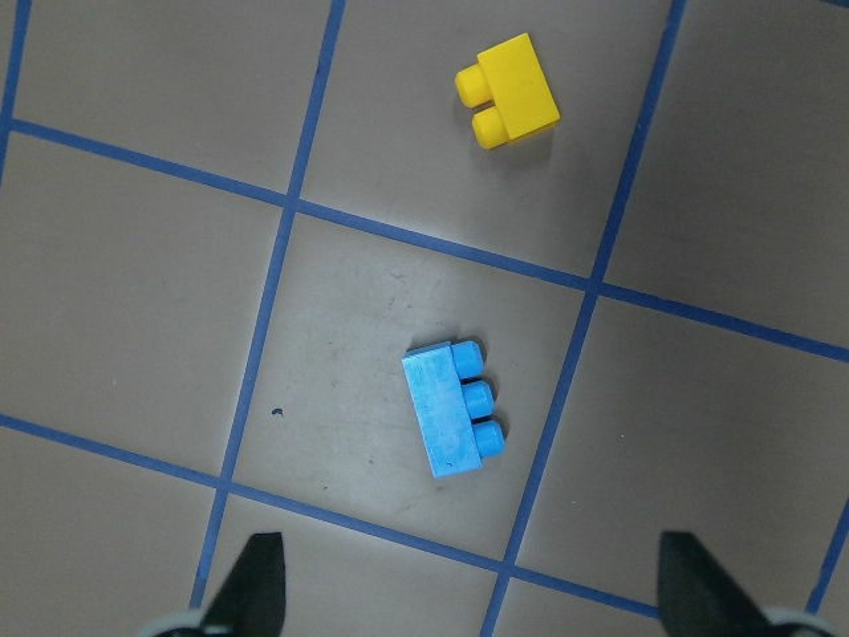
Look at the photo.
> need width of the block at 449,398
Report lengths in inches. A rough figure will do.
2 inches
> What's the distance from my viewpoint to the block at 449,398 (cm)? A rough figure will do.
46 centimeters
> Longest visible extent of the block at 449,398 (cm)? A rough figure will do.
10 centimeters
